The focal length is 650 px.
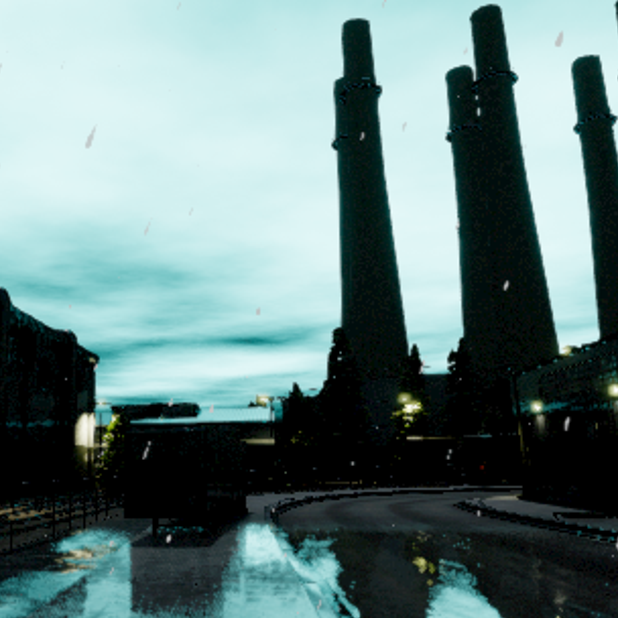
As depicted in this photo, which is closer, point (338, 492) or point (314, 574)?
point (314, 574)

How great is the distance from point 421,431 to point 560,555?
58102 mm

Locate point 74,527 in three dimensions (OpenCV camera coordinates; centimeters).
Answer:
(-1041, 986, 2682)

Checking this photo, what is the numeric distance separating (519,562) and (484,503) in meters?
22.6

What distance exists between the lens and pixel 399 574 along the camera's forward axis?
16.8 meters

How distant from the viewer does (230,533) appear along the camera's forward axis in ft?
78.0

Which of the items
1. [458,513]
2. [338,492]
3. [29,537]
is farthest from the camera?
[338,492]

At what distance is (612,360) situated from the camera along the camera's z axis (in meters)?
32.8

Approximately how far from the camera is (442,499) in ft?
165

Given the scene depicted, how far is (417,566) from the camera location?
59.4 ft

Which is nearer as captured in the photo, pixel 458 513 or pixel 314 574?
pixel 314 574

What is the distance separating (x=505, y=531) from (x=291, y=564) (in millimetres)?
13695

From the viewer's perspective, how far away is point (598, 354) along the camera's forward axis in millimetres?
33753

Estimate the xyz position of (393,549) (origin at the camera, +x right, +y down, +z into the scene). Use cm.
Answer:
(252, 798, 2145)

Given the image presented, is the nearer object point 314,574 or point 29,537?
point 314,574

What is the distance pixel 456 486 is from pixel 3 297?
4608 centimetres

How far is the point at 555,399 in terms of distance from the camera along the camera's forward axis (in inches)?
1520

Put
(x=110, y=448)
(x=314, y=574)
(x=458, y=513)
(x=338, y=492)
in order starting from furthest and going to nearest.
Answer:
(x=110, y=448)
(x=338, y=492)
(x=458, y=513)
(x=314, y=574)

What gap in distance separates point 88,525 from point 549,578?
2050 centimetres

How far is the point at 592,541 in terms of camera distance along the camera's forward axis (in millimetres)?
23854

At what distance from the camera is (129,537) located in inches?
1032

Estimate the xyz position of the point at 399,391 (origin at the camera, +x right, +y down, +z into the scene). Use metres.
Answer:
(9.95, 10.63, 80.41)

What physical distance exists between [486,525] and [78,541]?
17.5 meters
